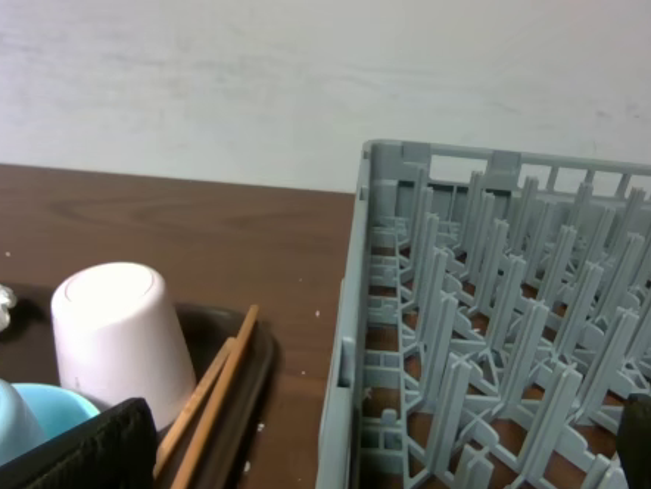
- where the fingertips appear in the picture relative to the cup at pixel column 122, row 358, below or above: below
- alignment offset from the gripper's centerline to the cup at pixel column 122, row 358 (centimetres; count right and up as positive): [-13, -8]
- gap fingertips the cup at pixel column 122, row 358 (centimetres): 21
